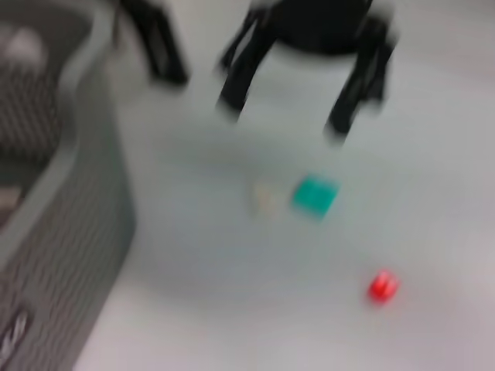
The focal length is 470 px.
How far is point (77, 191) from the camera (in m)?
0.246
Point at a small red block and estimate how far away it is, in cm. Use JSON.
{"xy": [384, 286], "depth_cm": 33.4}
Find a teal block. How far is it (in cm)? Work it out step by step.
Location: (315, 195)
Edges: (298, 187), (332, 203)
Span in the image = √((332 − 298)² + (203 − 187)²) = 38 px
Real span ≈ 3.0 cm
Distance from the camera = focal length × real span / span in the image = 470 × 3.0 / 38 = 37.1 cm
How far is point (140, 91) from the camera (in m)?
0.460
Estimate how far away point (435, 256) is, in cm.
36.1
